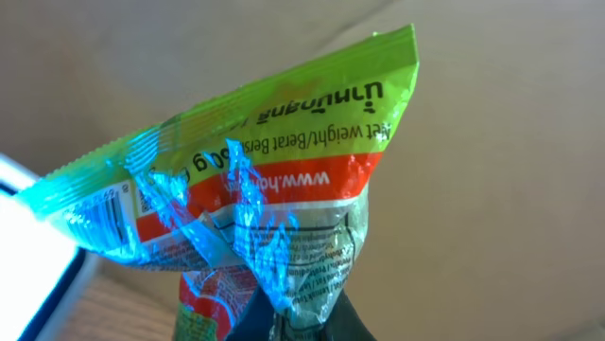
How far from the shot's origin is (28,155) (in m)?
0.195

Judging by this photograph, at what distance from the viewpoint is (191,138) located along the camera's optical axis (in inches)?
3.43

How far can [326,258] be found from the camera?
0.223 feet

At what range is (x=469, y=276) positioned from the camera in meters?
0.349

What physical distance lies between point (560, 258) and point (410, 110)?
293 millimetres

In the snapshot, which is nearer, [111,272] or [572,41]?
[572,41]

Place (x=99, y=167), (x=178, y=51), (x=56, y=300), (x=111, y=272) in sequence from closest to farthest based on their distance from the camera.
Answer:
(x=99, y=167) → (x=56, y=300) → (x=178, y=51) → (x=111, y=272)

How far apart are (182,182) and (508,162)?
0.896 ft

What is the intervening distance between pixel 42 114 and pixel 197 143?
16.1 cm

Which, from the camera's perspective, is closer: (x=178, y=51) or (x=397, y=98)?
(x=397, y=98)

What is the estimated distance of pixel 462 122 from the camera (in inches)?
9.11

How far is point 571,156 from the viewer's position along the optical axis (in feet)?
0.869

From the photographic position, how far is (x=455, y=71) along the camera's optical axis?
20.7 centimetres

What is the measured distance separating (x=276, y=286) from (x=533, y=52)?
240 millimetres

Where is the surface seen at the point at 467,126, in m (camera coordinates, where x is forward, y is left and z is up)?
(0.234, -0.129, 0.033)

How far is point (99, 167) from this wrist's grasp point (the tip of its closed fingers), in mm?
73

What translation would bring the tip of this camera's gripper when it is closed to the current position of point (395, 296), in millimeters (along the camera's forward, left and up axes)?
(258, -111, -112)

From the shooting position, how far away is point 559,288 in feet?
1.262

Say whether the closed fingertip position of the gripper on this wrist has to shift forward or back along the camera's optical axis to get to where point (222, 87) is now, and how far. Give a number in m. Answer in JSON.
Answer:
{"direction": "forward", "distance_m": 0.096}

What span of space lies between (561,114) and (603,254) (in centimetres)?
23.6

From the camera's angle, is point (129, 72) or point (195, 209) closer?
point (195, 209)

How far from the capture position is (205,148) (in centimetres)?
8.3

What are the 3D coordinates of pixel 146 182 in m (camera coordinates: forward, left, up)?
(0.091, 0.046, -0.004)

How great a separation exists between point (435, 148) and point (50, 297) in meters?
0.248

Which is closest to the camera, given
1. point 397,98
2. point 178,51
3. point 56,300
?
point 397,98

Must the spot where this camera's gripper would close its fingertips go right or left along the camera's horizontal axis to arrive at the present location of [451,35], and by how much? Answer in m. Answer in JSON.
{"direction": "right", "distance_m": 0.097}

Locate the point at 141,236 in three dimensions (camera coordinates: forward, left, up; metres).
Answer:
(0.095, 0.049, -0.021)
